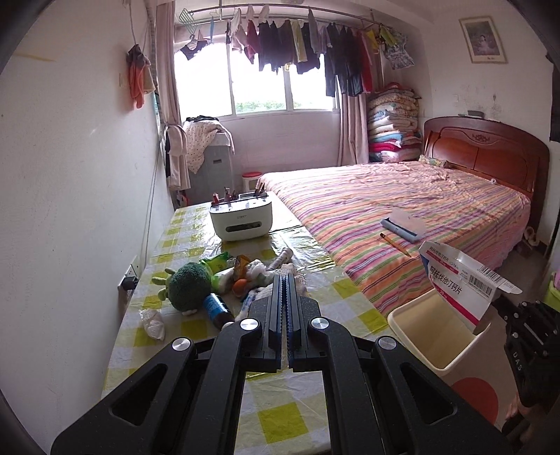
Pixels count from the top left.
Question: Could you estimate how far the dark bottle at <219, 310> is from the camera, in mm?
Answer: 370 millimetres from the camera.

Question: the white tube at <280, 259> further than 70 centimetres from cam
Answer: no

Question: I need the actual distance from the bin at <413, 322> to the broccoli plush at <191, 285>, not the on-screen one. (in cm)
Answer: approx 46.4 centimetres

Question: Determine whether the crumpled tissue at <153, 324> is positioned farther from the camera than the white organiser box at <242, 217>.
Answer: no

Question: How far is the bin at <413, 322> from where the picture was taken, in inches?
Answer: 14.2 inches, roughly.

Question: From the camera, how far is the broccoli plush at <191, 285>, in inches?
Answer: About 15.4 inches from the camera.

